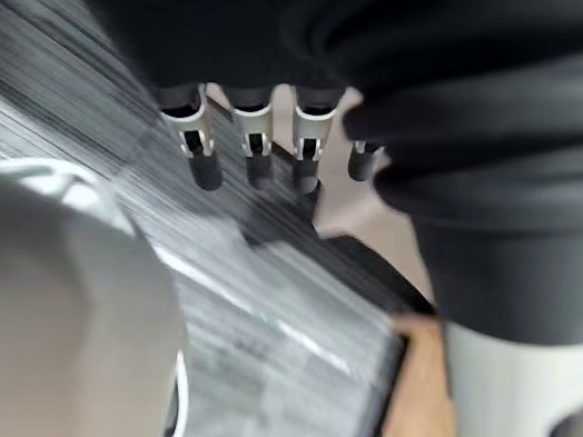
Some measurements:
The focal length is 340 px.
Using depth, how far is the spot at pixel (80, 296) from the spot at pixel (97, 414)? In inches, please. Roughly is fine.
2

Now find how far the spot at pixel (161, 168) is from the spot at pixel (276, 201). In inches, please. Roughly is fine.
8

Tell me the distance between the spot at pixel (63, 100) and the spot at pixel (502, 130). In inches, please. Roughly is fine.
23

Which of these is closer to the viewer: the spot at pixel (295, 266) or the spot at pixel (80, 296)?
spot at pixel (80, 296)

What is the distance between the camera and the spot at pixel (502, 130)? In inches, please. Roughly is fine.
2

